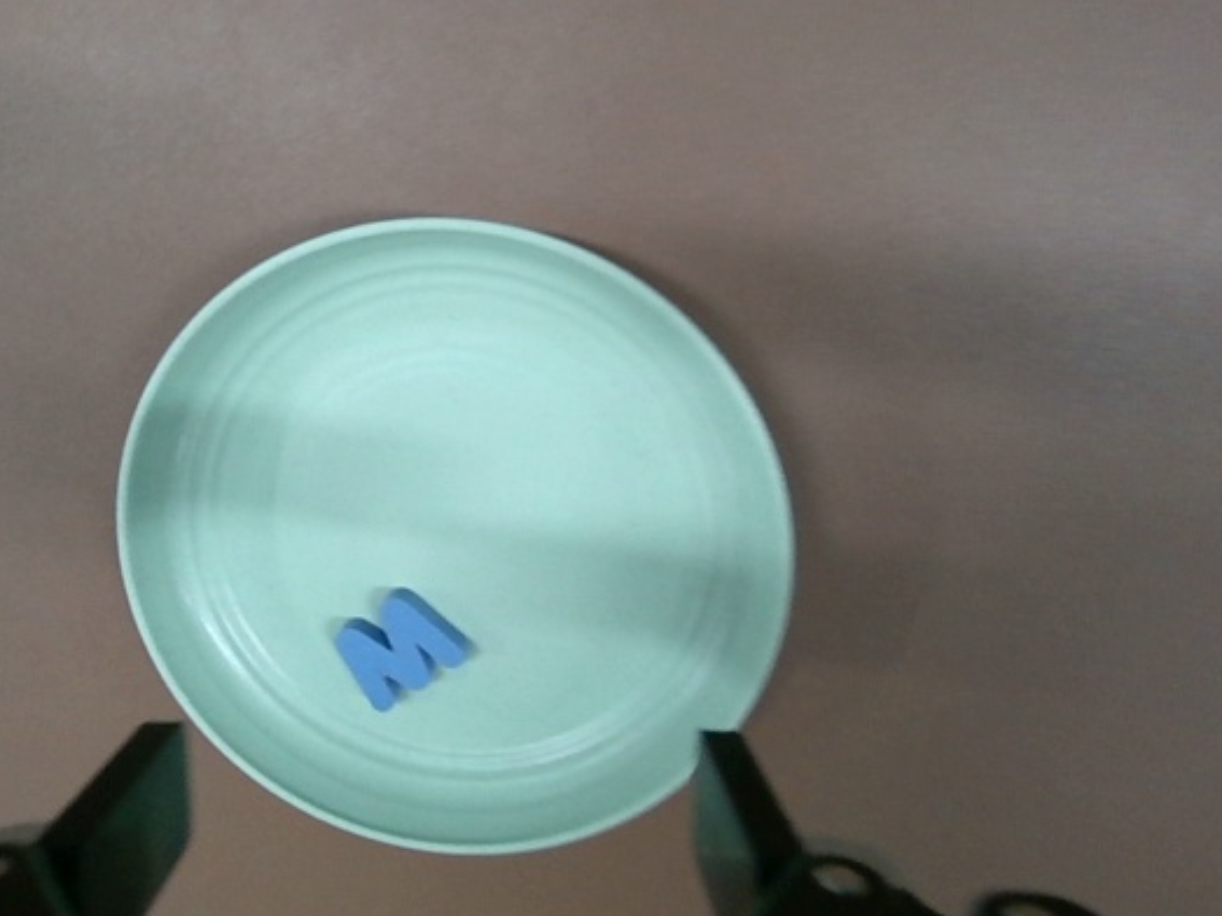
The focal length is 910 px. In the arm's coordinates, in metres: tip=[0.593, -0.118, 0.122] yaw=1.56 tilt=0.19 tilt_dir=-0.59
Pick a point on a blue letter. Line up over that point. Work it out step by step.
Blue letter: at (398, 648)
Where the gripper would land: (507, 540)
Offset right in the image ≈ -0.036 m
Offset up in the image ≈ -0.036 m
Image right, in the arm's axes = (cos(yaw), sin(yaw)) = (cos(1.56), sin(1.56)) = (0.011, 1.000)
Image up, in the arm's axes = (-sin(yaw), cos(yaw)) = (-1.000, 0.011)
Move = offset right × image right + offset up × image up = -0.036 × (0.011, 1.000) + (-0.036) × (-1.000, 0.011) = (0.036, -0.036) m
New position = tip + move = (0.593, -0.118) + (0.036, -0.036) = (0.629, -0.154) m
Distance to move = √(0.036² + (-0.036)²) = 0.051 m
Already lined up (within 0.02 m)? 0.051 ≥ 0.02, so no
